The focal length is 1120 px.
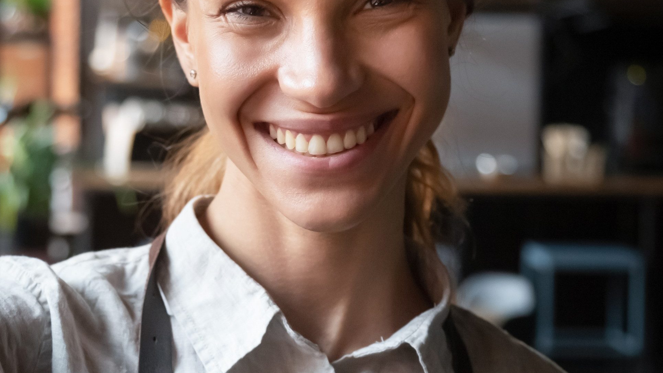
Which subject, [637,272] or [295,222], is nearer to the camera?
[295,222]

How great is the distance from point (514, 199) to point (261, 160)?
5.10 m

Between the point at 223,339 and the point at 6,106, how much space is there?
3351 millimetres

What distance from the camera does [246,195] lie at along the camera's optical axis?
1.11m

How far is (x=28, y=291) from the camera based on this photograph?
965mm

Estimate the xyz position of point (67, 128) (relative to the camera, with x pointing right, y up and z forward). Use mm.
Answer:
(-1632, 359, 6822)

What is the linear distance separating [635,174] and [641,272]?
71cm

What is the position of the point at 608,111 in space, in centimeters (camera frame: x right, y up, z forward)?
(166, 45, 692)

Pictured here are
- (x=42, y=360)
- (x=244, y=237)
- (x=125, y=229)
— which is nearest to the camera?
(x=42, y=360)

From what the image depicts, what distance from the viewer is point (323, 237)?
1101 millimetres

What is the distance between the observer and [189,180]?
134 centimetres

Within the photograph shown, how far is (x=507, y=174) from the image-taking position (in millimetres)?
6042

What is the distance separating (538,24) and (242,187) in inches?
219

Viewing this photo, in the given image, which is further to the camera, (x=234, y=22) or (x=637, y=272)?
(x=637, y=272)

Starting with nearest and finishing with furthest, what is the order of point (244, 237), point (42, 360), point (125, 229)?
1. point (42, 360)
2. point (244, 237)
3. point (125, 229)

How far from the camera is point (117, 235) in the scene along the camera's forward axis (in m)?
5.46

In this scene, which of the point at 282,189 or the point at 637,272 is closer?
the point at 282,189

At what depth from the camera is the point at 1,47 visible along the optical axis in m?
5.35

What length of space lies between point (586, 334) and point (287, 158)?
5.22 metres

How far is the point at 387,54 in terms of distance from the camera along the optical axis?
3.27 feet

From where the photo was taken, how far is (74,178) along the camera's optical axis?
223 inches

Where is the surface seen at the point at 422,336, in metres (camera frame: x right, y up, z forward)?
(0.09, -0.15, 1.10)

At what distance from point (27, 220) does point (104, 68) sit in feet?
5.91
